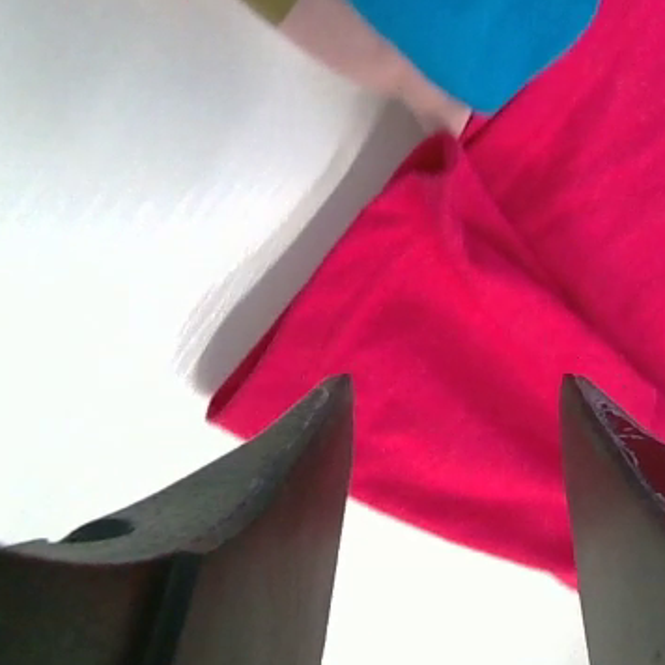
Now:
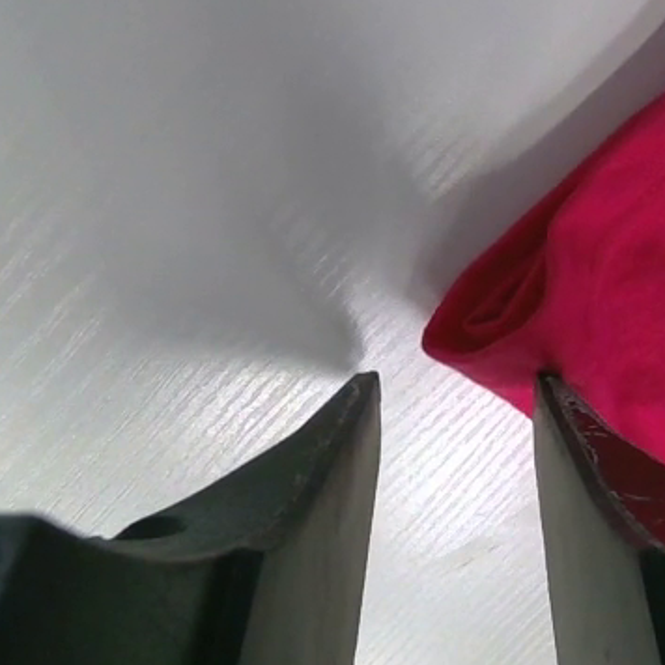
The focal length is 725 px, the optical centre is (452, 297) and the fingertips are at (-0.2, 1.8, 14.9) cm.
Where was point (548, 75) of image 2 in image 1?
[275, 212]
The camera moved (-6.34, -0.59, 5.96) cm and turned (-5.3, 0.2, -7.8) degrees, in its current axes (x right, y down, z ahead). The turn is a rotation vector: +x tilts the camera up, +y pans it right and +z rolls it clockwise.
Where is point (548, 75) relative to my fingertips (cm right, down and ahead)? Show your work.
In image 1: (275, 212)
Lens distortion: small
Without the rotation = (275, 212) rotated by (5.3, -0.2, 7.8) degrees = (287, 119)
Shift in x = 287 - 548 = -261 px
Pixels from centre = 287 - 452 = -165 px
Depth = (focal length × move right - pixels from centre × move ahead) / shift = (725 × (-6.34) - (-165) × 5.96) / (-261) = (-4596.5 - (-983.4)) / (-261) = -3613.1 / (-261) = 13.8 cm
Right of the camera = (x - centre x) × depth / focal length = (548 - 452) × 13.8 / 725 = 1.8 cm
Down from the camera = (y - centre y) × depth / focal length = (75 - 297) × 13.8 / 725 = -4.2 cm
From the fingertips = (right, down, depth) - fingertips = (1.8, -4.2, 13.8) - (-0.2, 1.8, 14.9) = (2.0, -6.0, -1.1) cm
Between the fingers? no
